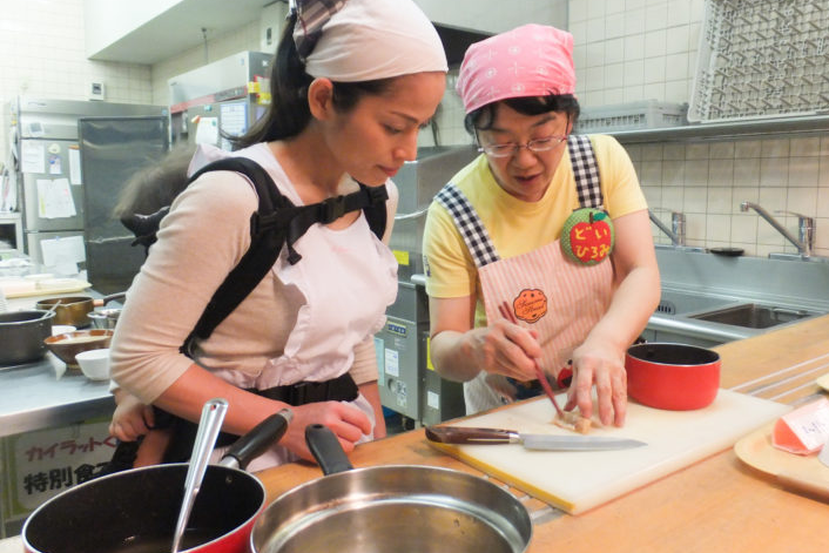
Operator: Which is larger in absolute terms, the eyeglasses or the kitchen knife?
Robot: The kitchen knife
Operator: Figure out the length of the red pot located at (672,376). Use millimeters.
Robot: About 134 millimeters
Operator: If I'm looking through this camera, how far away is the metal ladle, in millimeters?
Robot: About 741 millimeters
